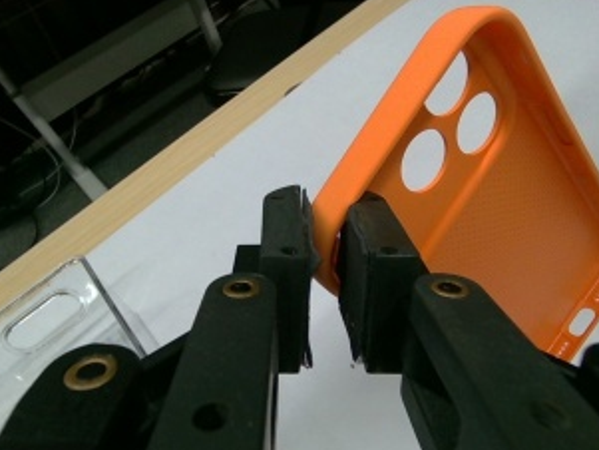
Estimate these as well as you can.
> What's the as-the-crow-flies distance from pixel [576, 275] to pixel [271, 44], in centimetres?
approx. 97.6 cm
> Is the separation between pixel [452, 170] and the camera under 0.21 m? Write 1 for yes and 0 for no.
1
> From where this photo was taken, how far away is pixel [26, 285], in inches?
approx. 16.4 in
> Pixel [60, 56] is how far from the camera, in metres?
approx. 1.570 m
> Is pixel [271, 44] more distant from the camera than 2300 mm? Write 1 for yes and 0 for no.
0
